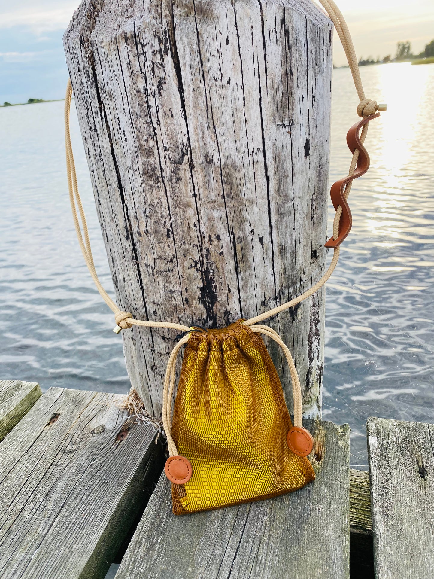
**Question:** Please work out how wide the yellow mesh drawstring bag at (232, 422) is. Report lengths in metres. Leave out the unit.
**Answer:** 0.151

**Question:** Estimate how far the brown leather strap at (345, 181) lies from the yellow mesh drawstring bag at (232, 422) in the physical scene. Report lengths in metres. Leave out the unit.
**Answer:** 0.291

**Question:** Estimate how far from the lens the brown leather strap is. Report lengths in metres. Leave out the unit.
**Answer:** 0.668

